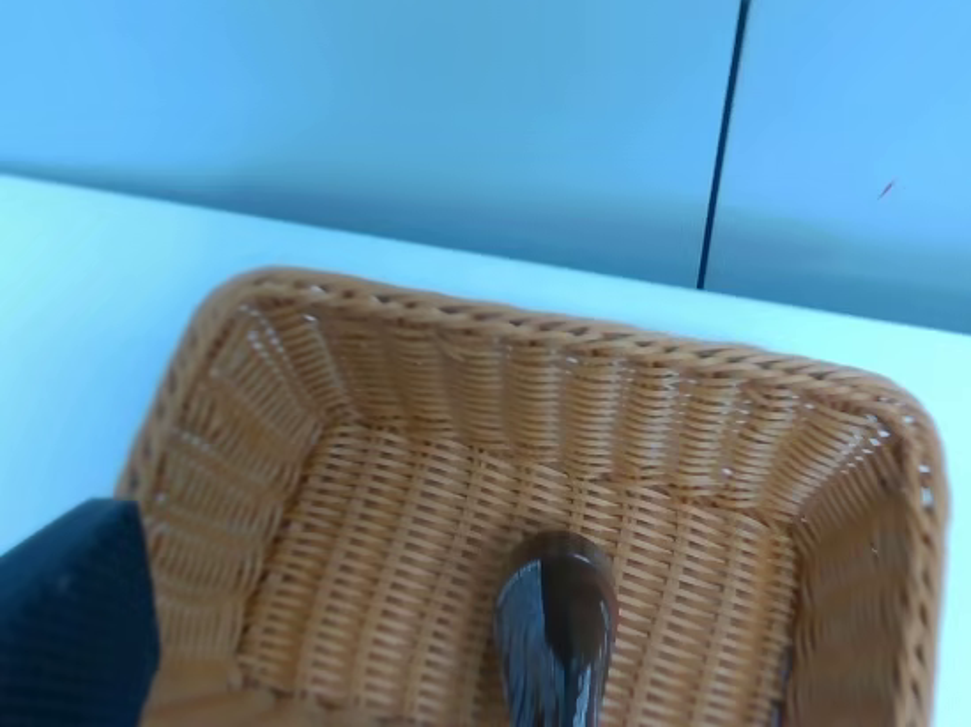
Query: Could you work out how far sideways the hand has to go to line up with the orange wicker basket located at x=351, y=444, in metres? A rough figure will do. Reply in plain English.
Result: Measured left/right from the fingertips, the orange wicker basket located at x=351, y=444 sits 0.10m to the left.
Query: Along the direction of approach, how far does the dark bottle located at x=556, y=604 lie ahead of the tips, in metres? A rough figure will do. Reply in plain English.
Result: Along the gripper's pointing direction, the dark bottle located at x=556, y=604 lies ahead of the fingertips by 0.22m.
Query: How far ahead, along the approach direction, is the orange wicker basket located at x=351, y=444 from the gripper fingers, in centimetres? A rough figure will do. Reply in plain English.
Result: Along the gripper's pointing direction, the orange wicker basket located at x=351, y=444 lies ahead of the fingertips by 32cm.
